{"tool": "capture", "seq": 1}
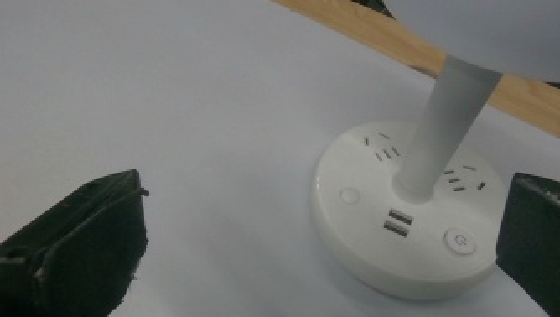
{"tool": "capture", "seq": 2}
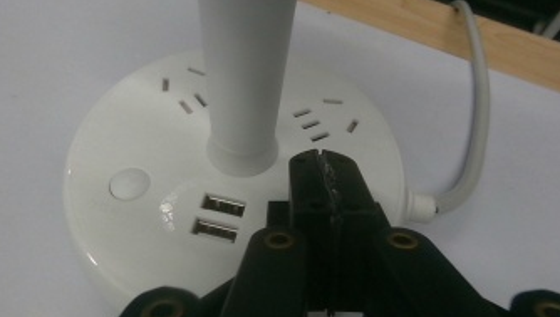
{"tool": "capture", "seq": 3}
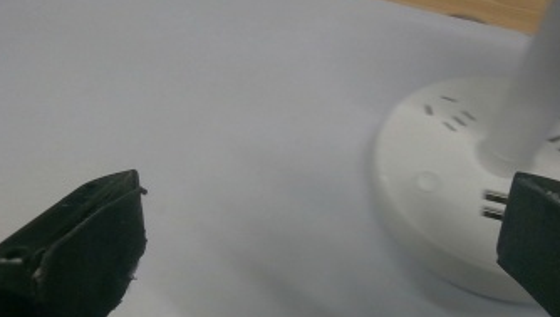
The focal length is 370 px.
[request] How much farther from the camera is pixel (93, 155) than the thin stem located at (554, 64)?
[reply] around 12.3 cm
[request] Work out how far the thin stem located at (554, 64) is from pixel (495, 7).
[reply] around 24.3 cm
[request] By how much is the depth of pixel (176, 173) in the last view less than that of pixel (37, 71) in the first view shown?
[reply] 10.2 cm
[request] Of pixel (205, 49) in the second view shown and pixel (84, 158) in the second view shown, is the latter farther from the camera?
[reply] yep
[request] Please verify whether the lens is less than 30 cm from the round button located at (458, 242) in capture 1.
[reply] yep
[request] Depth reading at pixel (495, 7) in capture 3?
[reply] around 31.6 cm
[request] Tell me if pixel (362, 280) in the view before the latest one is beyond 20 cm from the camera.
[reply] nope
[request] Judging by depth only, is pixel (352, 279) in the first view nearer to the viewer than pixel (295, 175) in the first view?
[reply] yep
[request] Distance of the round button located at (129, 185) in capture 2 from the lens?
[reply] around 11.3 cm
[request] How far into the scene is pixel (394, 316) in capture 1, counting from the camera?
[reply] around 19.5 cm
